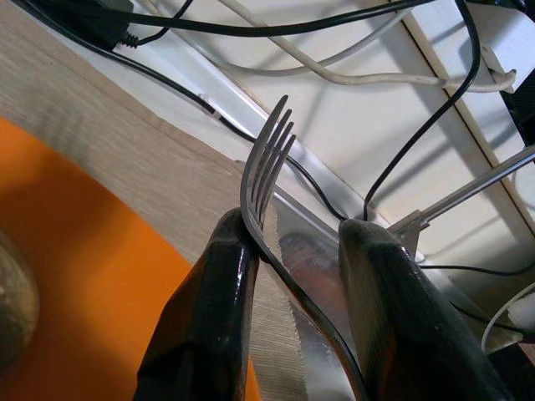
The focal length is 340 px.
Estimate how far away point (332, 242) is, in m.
0.409
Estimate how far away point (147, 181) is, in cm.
21.1
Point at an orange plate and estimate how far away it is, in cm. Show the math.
Pixel: (109, 273)
Endpoints: (27, 259), (184, 259)
Apparent span = 184 - 27 = 157 px
Physical span ≈ 6.9 cm
Depth = focal length * physical span / apparent span = 340 * 6.9 / 157 = 14.9 cm
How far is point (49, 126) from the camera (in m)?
0.178
